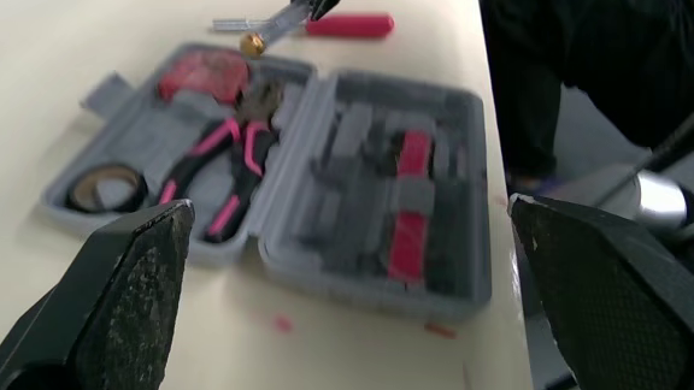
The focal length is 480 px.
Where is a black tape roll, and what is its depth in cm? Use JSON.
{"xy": [82, 199], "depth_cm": 26.7}
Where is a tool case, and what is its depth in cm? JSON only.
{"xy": [374, 184], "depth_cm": 29.7}
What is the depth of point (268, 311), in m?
0.237
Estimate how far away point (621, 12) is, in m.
0.775
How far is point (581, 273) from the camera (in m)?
0.078
